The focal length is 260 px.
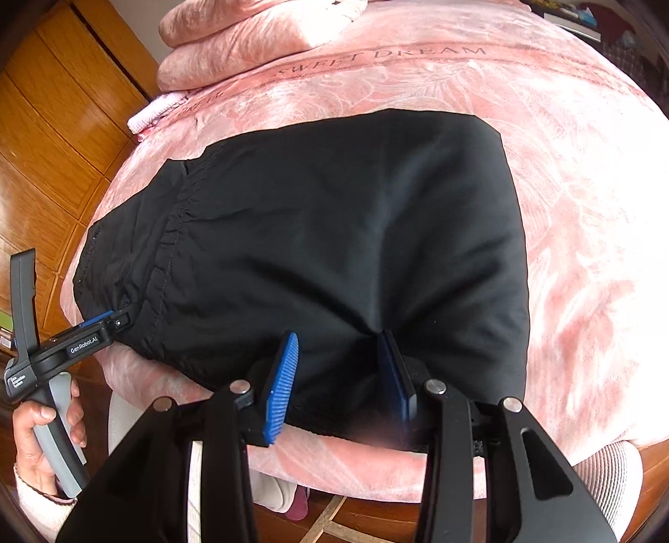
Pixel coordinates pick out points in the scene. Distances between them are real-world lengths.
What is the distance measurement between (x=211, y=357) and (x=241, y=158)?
0.483 feet

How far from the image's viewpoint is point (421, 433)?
6.3cm

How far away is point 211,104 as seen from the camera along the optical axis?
1.613 feet

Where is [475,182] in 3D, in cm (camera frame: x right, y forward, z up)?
(7.6, 12.2, 4.8)

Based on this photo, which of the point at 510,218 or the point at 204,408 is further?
the point at 510,218

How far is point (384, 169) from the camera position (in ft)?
0.448

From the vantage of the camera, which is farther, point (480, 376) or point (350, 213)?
point (350, 213)

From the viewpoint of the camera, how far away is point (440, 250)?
11.5 cm

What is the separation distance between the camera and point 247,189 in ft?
0.555

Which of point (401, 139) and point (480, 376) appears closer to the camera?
point (480, 376)

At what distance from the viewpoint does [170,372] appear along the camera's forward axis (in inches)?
7.14

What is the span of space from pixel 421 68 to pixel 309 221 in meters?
0.329

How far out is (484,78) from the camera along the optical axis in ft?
0.771

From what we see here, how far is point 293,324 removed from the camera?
12.9 cm

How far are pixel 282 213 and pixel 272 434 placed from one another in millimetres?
121

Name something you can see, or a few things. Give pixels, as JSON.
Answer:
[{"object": "wooden wardrobe", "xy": [40, 143]}]

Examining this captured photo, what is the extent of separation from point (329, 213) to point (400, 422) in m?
0.108

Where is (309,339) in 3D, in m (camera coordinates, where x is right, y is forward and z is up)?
(-0.012, 0.125, -0.033)
